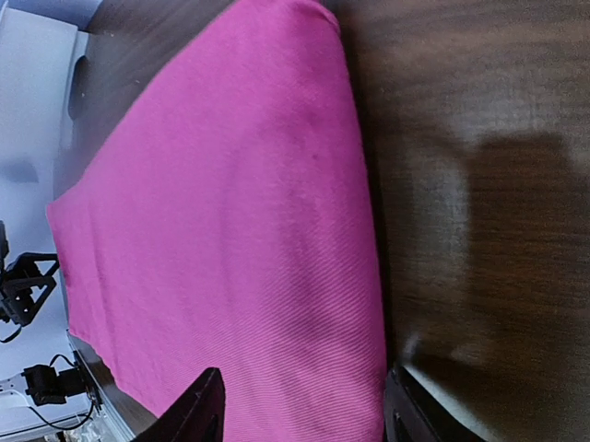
To face the cloth seen at column 221, row 203 head-on, the arm should shift in its camera frame up.
In the photo, the cloth seen at column 221, row 203 is found to the left of the gripper.
Projected onto the approach axis, the distance from the fingertips to the cloth seen at column 221, row 203 comes to 2.5 inches.
